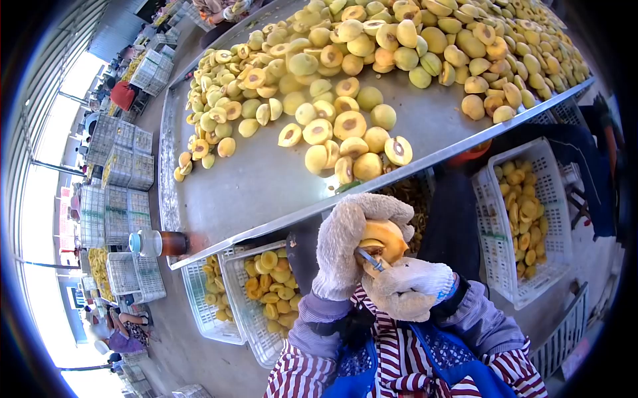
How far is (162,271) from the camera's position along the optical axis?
4.518 feet

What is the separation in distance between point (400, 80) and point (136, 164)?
88.13 inches

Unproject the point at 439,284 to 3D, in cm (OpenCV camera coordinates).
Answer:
(14.9, 10.8, 20.1)

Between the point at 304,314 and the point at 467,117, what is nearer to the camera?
the point at 304,314

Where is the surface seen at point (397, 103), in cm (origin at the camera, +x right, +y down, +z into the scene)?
(20.3, -23.9, 46.1)

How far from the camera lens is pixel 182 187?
0.721 metres

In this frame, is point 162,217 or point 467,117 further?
point 162,217

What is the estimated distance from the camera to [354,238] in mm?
188

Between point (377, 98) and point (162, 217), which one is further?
point (162, 217)

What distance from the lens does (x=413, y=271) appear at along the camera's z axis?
7.49 inches

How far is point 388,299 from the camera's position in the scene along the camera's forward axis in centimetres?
18.5

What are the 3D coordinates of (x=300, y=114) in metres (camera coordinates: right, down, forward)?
(-0.047, -0.214, 0.504)

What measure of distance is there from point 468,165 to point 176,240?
3.836 feet

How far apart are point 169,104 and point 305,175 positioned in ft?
3.430

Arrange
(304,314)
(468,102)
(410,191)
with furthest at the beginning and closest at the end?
(410,191)
(468,102)
(304,314)

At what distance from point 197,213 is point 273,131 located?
0.412 meters

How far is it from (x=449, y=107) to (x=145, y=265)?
87.16 inches

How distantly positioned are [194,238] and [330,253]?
26.51 inches

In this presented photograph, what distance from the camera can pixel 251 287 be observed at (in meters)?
0.764

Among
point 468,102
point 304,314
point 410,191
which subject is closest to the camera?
point 304,314

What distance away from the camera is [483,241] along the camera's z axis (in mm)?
636

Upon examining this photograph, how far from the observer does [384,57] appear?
1.356 feet

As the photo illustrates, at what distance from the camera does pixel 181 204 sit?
27.98 inches
